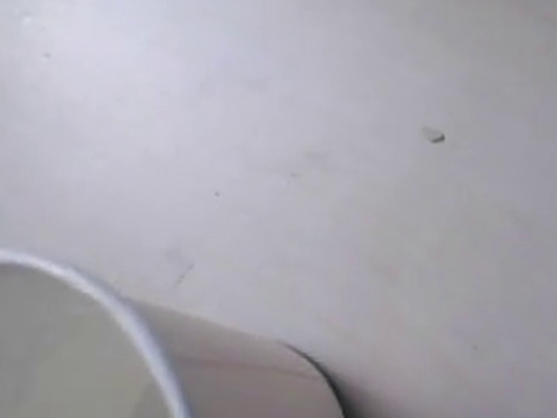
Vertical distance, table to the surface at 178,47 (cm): 0
